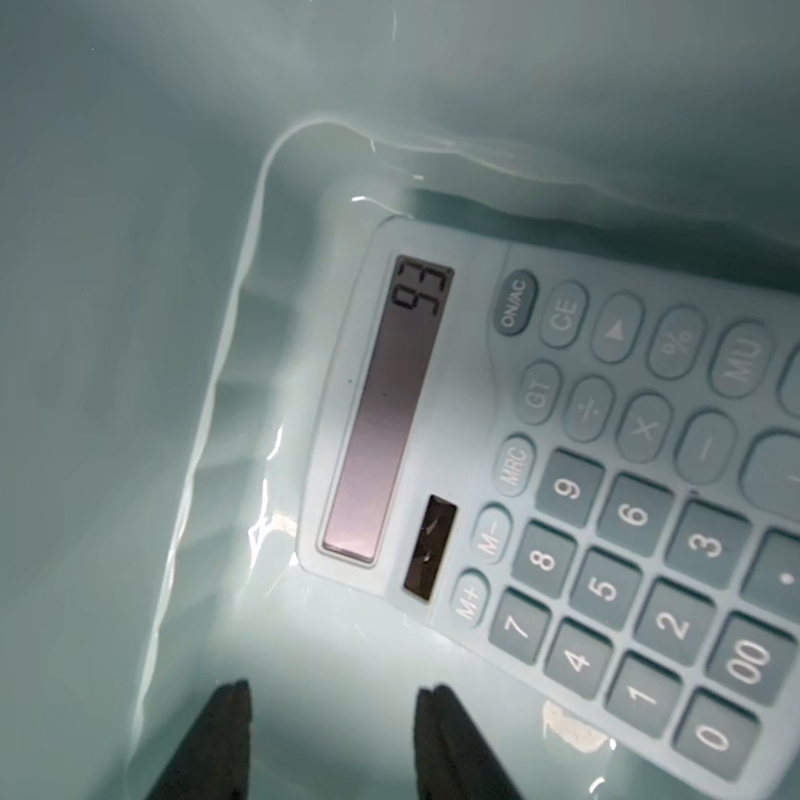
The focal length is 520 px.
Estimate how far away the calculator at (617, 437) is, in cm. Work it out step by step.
Real size ≈ 11.9 cm
Edge pixels: (505, 671), (695, 276)
Size in pixels = √((695 − 505)² + (671 − 276)²) = 438 px
Depth = focal length × real size ÷ size in pixels = 520 × 11.9 ÷ 438 = 14.1 cm
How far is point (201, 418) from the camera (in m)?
0.175
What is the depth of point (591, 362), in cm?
15.0
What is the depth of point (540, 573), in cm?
15.5
